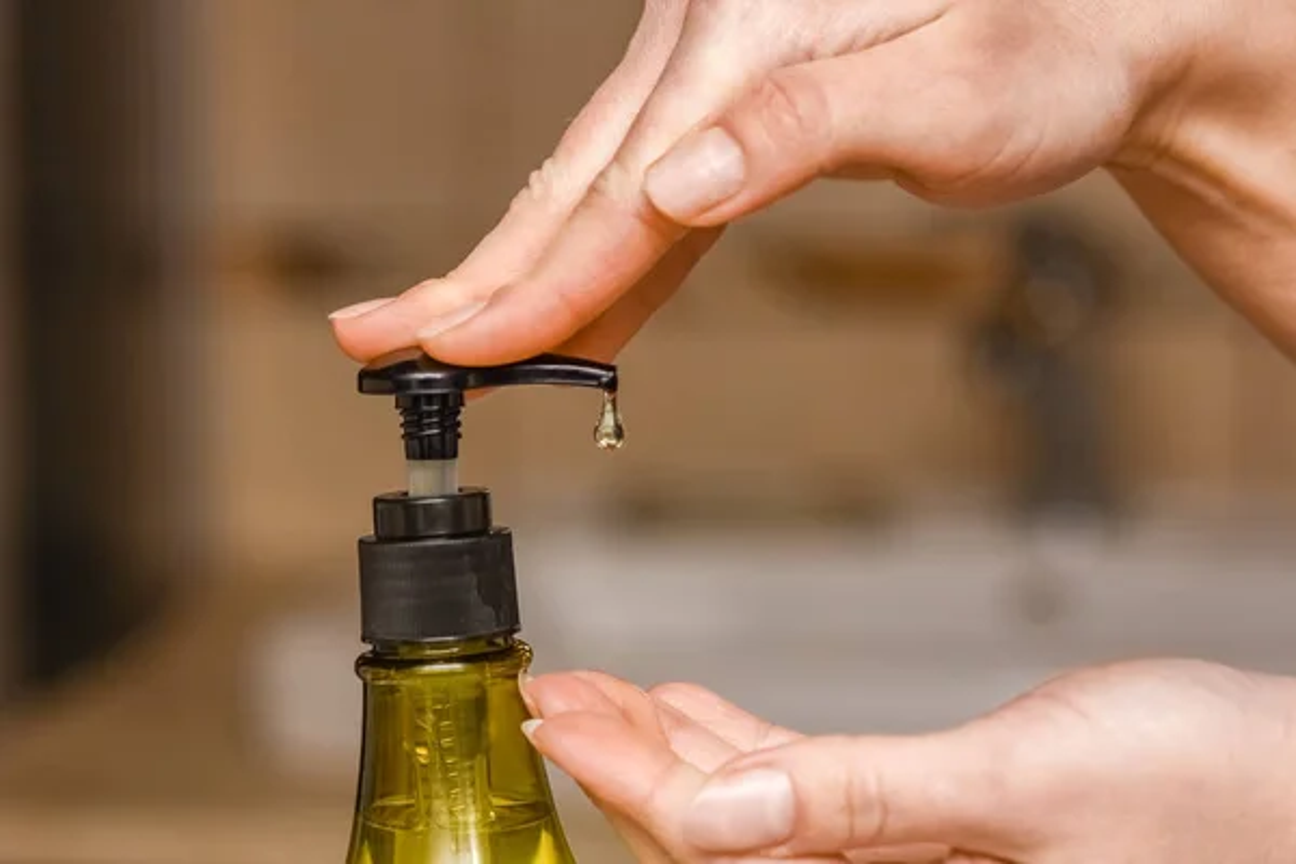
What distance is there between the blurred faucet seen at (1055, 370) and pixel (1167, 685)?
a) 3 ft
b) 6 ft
a
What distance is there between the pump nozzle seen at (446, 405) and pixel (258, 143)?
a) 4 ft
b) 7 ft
a
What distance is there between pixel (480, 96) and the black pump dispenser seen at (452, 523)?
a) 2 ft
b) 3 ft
b
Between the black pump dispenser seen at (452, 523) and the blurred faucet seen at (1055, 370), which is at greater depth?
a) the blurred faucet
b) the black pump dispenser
a
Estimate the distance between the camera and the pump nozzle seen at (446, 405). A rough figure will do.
2 ft
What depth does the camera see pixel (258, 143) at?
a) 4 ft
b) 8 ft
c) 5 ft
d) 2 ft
c
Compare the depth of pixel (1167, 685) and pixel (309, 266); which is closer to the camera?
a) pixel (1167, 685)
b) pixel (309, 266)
a
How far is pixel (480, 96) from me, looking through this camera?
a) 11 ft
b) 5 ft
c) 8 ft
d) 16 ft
b
